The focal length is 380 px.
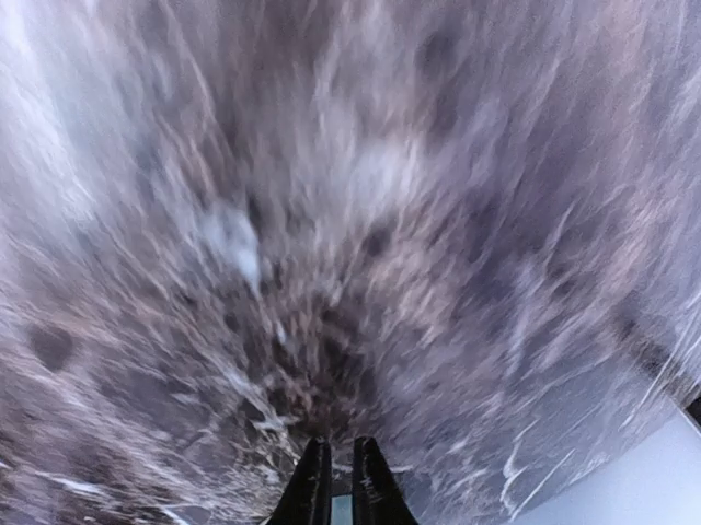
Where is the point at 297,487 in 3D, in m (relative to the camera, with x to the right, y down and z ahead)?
(-0.009, 0.047, 0.068)

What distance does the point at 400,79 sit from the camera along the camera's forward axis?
0.061 metres

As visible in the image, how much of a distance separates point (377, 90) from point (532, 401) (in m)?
0.129

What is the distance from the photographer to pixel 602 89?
0.068 meters

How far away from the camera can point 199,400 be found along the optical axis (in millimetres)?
90

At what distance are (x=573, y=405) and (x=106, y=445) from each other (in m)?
0.189

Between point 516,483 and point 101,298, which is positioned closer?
point 101,298

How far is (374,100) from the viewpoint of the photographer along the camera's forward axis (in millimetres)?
62

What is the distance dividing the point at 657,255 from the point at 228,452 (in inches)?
6.49

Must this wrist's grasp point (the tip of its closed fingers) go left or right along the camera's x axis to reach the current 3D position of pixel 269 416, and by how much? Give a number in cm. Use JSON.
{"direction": "left", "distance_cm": 2.0}

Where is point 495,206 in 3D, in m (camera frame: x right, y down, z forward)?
(0.035, -0.013, 0.078)

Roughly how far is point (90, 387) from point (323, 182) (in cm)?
8.0

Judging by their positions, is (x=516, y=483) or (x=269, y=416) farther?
(x=516, y=483)

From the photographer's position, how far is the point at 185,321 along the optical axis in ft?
0.250

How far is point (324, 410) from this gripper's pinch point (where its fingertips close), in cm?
1.3

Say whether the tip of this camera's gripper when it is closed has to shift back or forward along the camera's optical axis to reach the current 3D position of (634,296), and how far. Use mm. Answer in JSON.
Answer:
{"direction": "forward", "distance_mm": 19}

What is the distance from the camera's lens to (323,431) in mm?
106

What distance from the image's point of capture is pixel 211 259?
0.232ft

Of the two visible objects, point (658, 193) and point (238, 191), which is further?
point (658, 193)

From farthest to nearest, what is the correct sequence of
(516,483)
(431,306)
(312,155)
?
(516,483) > (431,306) > (312,155)

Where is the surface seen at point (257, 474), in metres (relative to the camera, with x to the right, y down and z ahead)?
(-0.028, 0.073, 0.113)

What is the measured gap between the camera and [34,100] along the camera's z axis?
0.047 meters

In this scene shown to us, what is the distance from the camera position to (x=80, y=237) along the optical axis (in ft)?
0.202

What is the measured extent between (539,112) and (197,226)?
0.074 meters

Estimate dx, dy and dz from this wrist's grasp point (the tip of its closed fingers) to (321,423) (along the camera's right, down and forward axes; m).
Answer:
(-0.006, -0.004, 0.011)

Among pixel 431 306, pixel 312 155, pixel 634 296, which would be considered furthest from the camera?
pixel 634 296

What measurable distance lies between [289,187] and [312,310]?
0.029m
